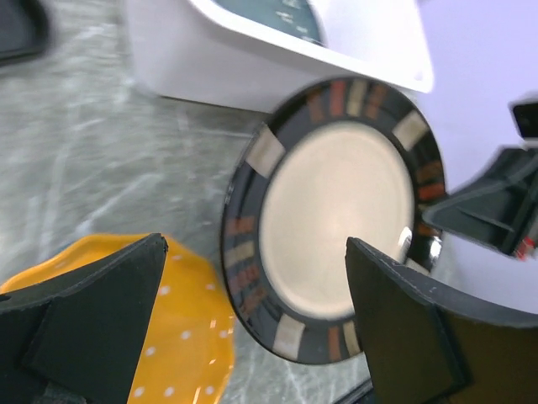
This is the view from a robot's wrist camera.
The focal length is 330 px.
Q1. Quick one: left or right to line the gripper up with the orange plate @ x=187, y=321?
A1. left

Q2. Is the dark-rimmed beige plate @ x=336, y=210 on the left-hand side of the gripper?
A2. no

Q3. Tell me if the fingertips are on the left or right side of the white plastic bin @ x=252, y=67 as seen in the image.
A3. right

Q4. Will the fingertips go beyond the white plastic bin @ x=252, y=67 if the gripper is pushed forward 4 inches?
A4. no

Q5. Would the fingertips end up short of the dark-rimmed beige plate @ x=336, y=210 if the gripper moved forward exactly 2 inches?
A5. yes

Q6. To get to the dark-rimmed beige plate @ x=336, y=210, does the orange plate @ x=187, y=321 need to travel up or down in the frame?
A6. up

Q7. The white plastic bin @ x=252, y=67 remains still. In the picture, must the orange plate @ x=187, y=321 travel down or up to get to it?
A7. up

